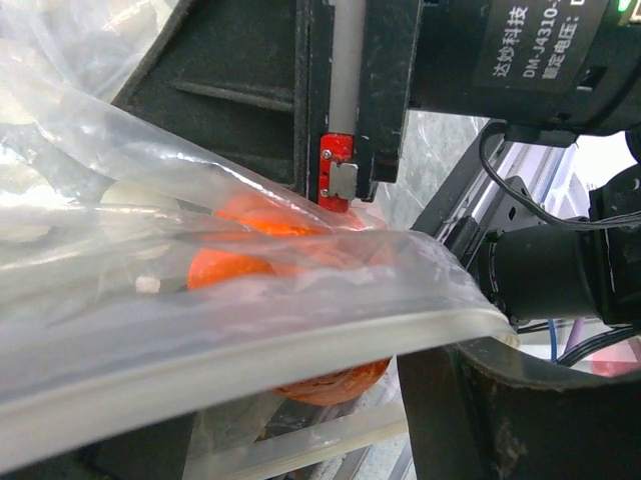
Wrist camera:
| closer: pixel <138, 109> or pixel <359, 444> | pixel <138, 109> |
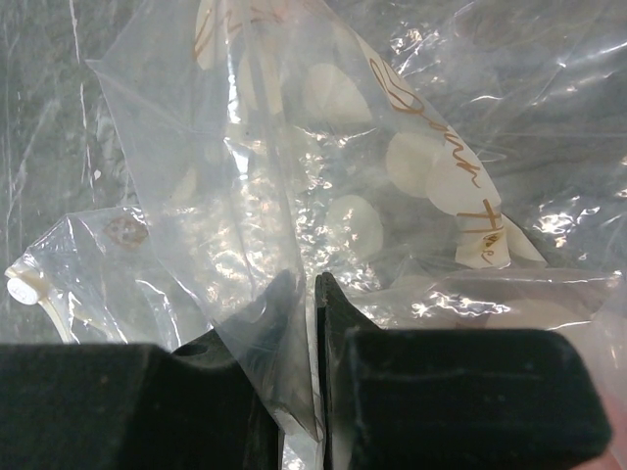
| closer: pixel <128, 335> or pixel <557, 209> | pixel <557, 209> |
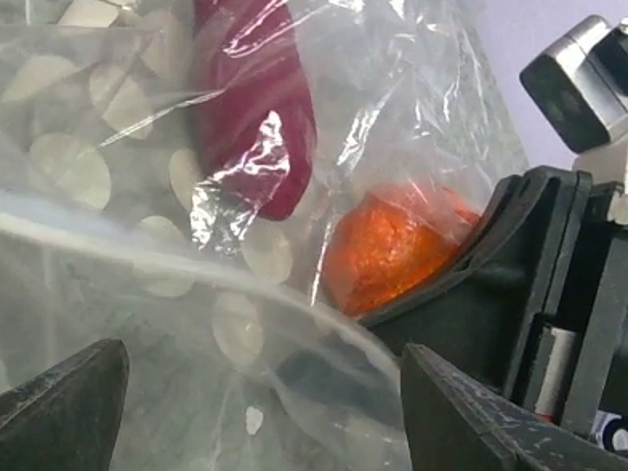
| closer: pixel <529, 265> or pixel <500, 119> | pixel <529, 265> |
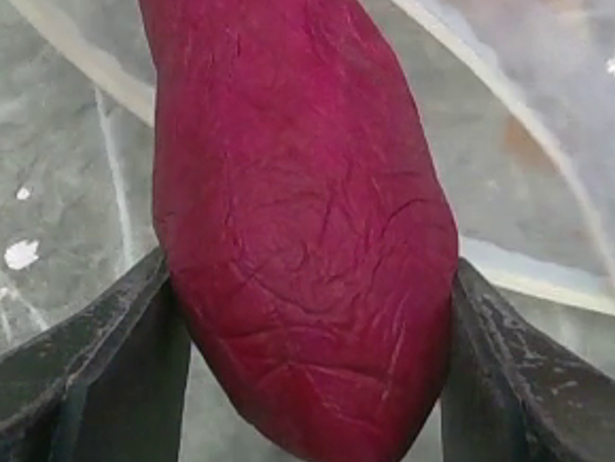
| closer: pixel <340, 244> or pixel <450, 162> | pixel <340, 244> |
